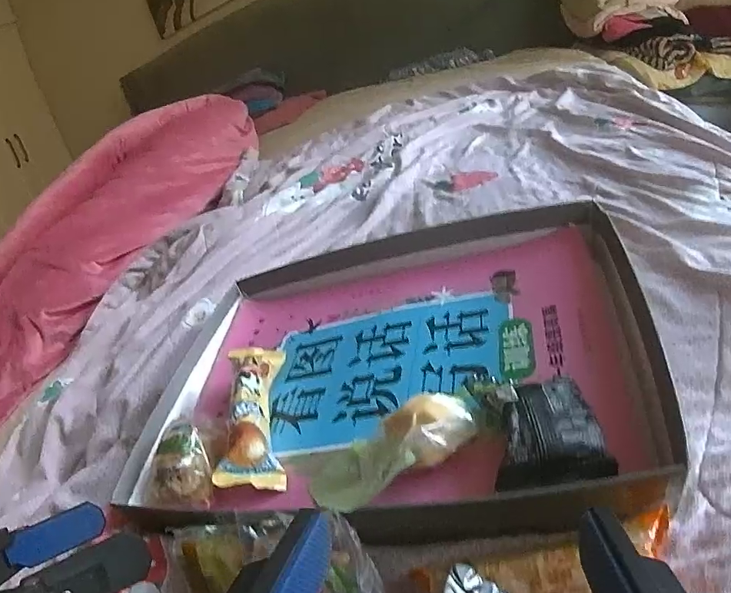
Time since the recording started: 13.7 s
Depth to the black pack at column 553, row 440, please. Answer: 16.8 centimetres.
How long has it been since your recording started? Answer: It has been 13.7 seconds since the recording started.
closer to camera: the shallow dark tray at column 649, row 348 or the spot at column 348, row 336? Answer: The shallow dark tray at column 649, row 348.
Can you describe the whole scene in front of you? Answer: A shallow, dark-rimmed box sits on a bed with a pale patterned sheet, holding several wrapped items on top of a pink and blue sheet or book cover with Chinese writing. More packaged items lie in front of the box near the gripper. Behind it are a bright pink bundle of fabric, a dark headboard and some piled cloth.
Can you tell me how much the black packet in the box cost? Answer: No, I can't tell its price from the photo.
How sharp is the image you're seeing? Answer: Somewhat soft and grainy.
What is the depth value of the orange pack at column 556, row 586? Answer: 12.7 centimetres.
